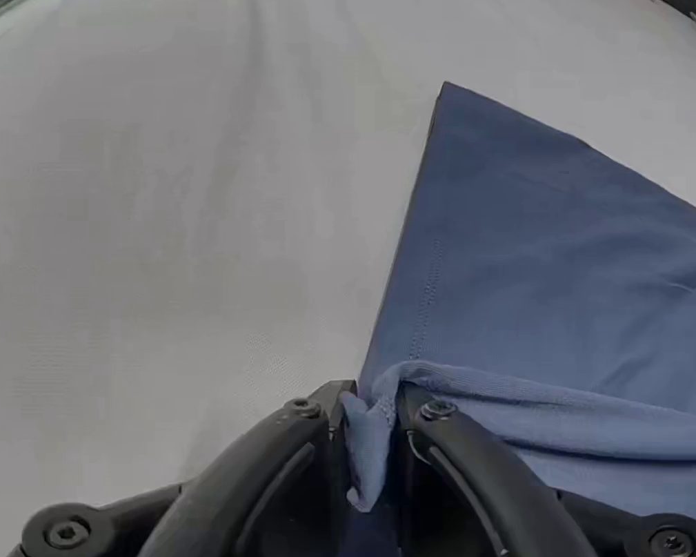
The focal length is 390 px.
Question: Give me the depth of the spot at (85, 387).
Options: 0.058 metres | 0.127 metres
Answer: 0.127 metres

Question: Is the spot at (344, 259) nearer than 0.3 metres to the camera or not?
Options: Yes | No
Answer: Yes

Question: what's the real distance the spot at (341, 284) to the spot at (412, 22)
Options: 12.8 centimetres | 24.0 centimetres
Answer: 24.0 centimetres

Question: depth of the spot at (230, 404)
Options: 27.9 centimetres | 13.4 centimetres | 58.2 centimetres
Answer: 13.4 centimetres

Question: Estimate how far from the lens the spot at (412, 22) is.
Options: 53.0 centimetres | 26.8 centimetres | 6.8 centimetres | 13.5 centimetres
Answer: 26.8 centimetres

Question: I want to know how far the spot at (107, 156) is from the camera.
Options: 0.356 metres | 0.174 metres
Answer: 0.174 metres

